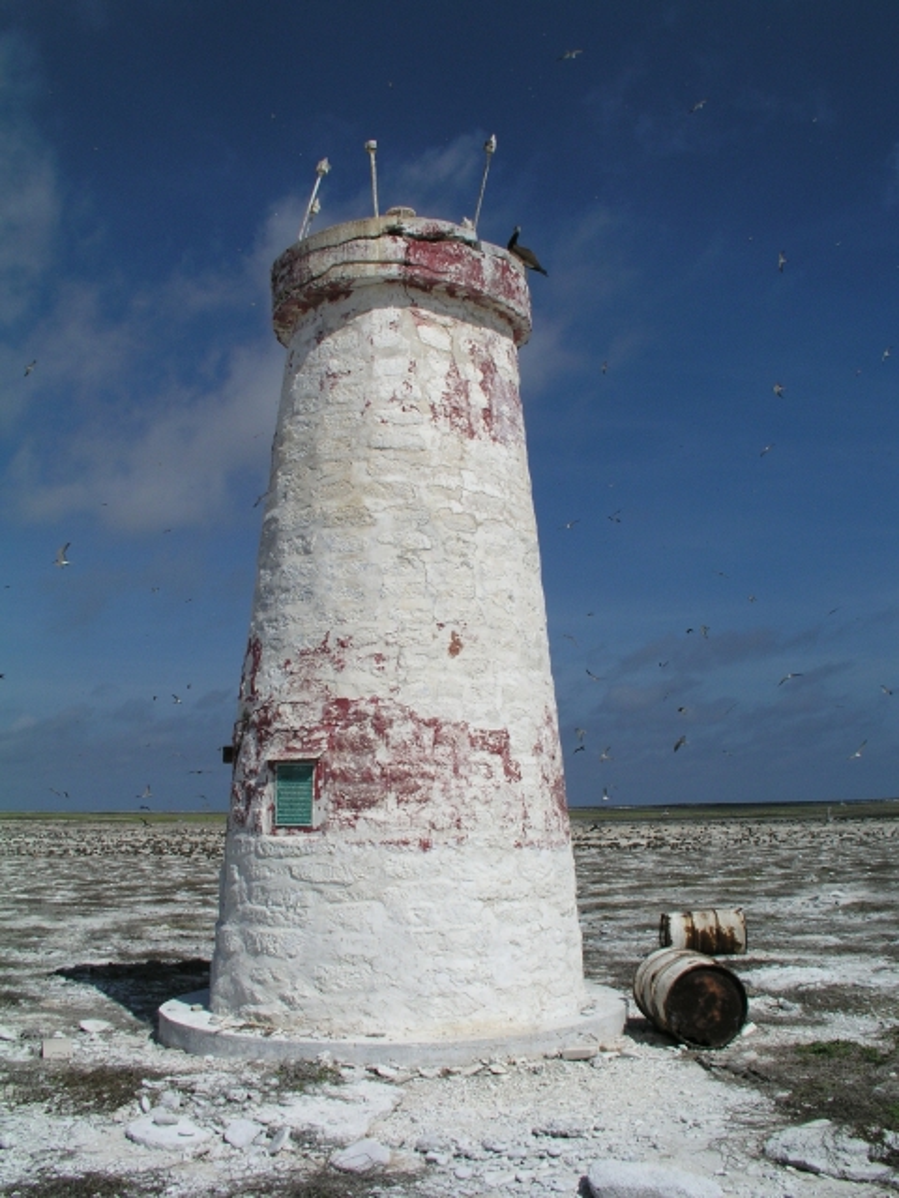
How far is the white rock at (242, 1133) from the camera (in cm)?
669.5
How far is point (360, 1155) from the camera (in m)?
6.312
